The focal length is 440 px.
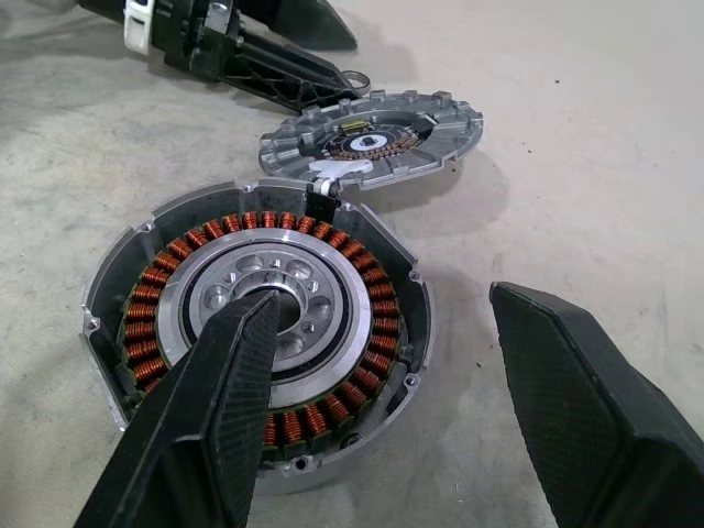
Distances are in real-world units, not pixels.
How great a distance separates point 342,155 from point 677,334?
0.135m

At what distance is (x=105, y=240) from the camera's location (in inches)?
5.78

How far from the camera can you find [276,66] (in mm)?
195

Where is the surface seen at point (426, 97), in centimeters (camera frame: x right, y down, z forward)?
(3.5, -7.4, 18.9)

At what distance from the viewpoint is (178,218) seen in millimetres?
128

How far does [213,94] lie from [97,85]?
0.174ft

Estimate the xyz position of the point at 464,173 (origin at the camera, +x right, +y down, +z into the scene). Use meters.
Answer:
(0.053, -0.041, 0.194)

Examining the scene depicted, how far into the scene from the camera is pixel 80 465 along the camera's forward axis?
0.338 feet

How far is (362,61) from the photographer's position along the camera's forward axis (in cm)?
24.5

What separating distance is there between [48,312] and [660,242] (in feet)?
0.747

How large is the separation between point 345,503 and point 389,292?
0.056 m

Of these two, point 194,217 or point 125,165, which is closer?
point 194,217

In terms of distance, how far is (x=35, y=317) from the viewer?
0.126 m

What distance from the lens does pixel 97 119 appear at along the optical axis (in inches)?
7.22

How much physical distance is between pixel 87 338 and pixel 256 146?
11.2 cm

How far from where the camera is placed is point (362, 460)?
114mm

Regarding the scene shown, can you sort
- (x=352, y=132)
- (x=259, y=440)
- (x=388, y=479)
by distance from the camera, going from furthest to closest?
1. (x=352, y=132)
2. (x=388, y=479)
3. (x=259, y=440)

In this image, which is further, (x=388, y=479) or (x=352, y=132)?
(x=352, y=132)

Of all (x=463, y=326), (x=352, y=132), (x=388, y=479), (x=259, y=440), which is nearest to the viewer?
(x=259, y=440)

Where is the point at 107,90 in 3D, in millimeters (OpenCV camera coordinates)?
(-110, -81, 196)

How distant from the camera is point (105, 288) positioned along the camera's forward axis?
0.360 feet

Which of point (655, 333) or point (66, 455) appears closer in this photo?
point (66, 455)

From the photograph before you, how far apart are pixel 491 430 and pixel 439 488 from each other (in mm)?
23
